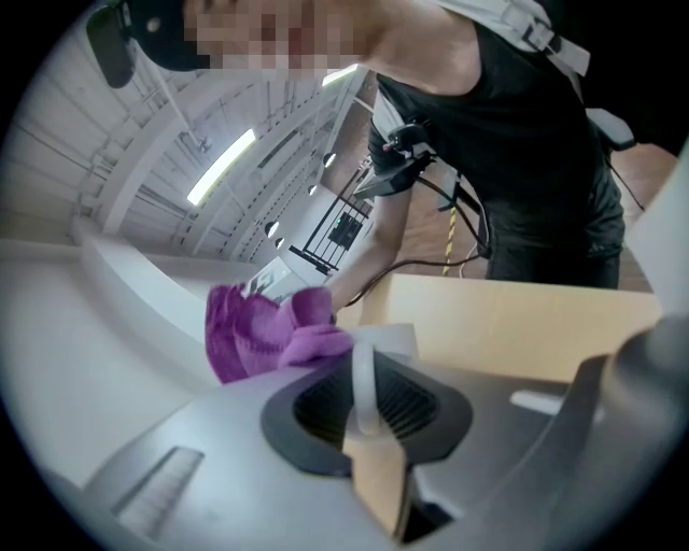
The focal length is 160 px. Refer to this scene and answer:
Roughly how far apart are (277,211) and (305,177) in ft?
4.367

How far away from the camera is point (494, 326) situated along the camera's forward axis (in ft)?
0.395

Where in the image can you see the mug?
(364, 370)

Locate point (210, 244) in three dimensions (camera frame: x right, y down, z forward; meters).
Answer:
(-3.093, -0.630, 2.857)

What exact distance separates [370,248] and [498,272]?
12.69 inches

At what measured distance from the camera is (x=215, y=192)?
2.110m

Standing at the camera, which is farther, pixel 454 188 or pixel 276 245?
pixel 276 245

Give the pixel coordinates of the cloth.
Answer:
(265, 334)

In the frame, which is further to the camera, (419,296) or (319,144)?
(319,144)

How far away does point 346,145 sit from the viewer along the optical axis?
13.179ft

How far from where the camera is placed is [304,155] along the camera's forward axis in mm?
3726

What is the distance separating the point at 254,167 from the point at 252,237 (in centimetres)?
212.3

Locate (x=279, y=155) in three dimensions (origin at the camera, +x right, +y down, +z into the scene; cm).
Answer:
(-168.2, -274.2, 308.3)

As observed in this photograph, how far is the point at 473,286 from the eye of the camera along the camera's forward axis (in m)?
0.158

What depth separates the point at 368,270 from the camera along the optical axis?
1.123ft

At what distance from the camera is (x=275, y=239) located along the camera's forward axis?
430.9cm

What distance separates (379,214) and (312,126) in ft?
15.814

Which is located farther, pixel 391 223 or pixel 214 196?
pixel 214 196

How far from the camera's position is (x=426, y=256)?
165.4 cm
